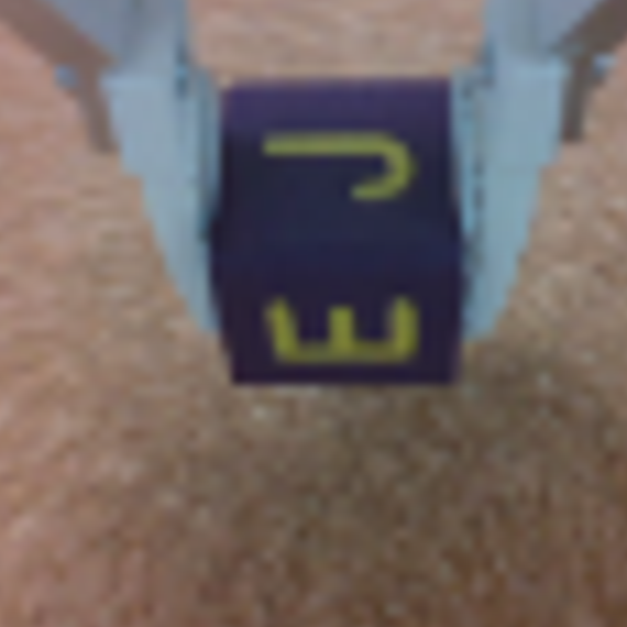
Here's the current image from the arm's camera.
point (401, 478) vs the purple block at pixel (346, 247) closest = purple block at pixel (346, 247)
